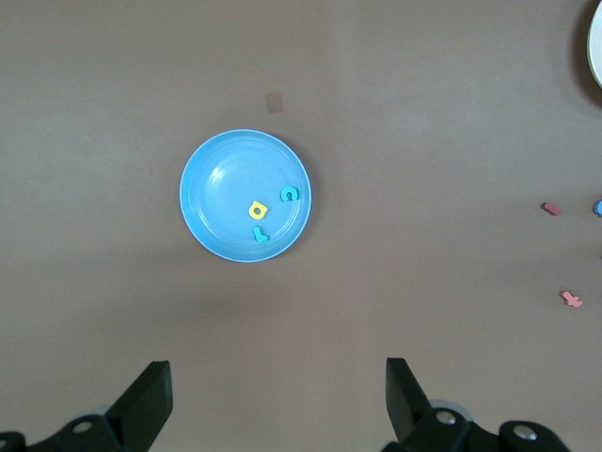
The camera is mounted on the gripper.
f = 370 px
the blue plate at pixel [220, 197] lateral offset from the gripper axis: 11.9 cm left
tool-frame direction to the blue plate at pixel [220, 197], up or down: up
